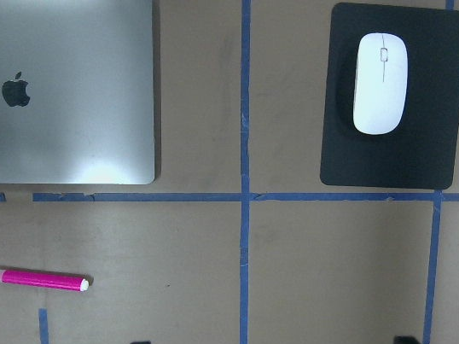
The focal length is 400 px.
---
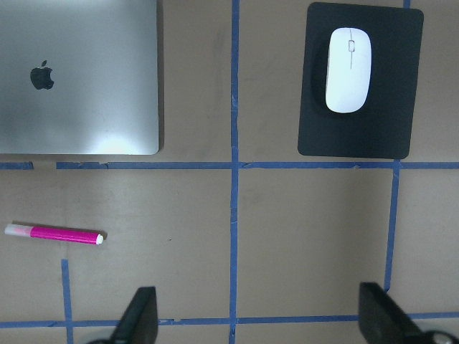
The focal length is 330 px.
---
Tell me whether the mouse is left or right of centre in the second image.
right

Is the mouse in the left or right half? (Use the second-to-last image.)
right

